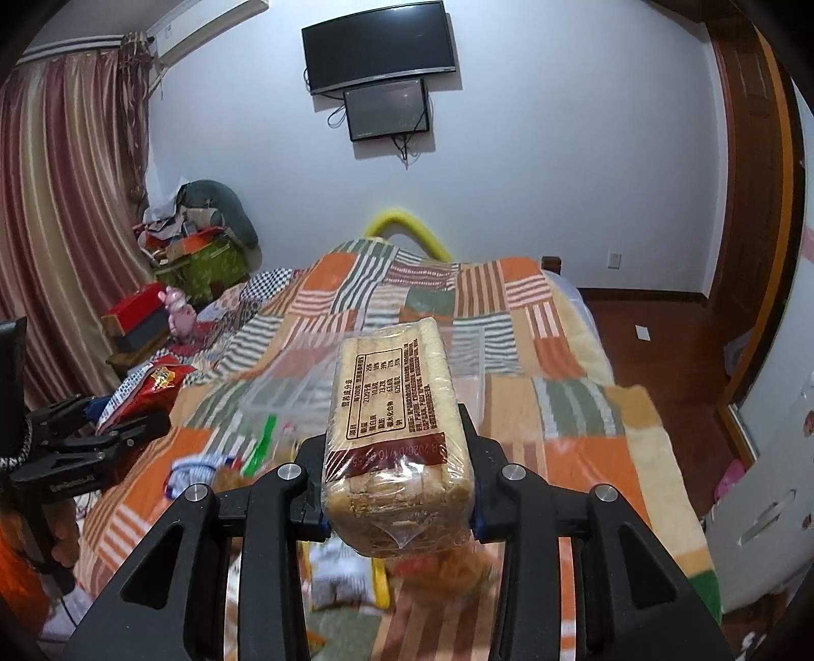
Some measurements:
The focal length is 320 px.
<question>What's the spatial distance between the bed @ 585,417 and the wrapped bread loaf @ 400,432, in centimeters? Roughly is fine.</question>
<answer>29 cm.</answer>
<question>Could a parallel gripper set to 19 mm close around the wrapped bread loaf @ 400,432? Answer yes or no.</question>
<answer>No.</answer>
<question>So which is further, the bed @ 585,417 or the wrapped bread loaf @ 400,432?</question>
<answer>The bed.</answer>
